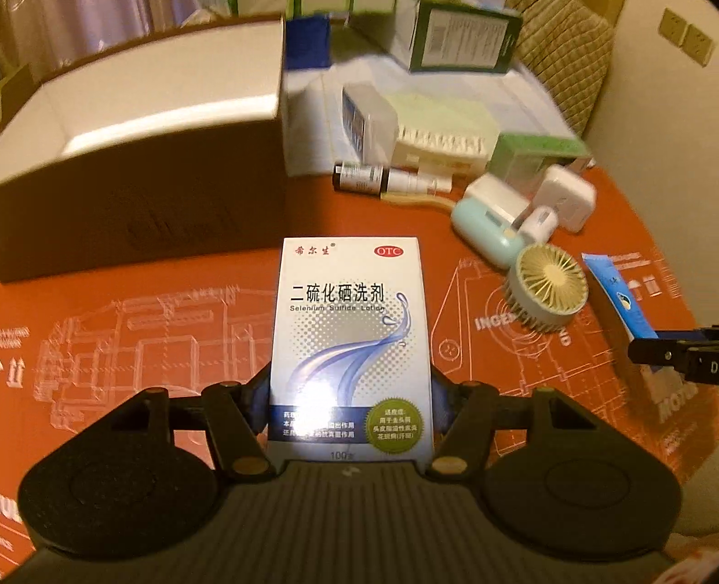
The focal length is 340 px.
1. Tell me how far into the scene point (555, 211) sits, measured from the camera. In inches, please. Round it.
11 in.
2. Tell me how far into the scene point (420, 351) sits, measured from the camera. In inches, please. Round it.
5 in.
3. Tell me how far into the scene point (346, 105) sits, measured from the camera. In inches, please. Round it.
12 in.
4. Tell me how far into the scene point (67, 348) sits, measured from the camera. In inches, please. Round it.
8 in.
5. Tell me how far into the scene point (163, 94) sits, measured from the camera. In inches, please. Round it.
13 in.
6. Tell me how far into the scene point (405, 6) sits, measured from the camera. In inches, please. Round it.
14 in.
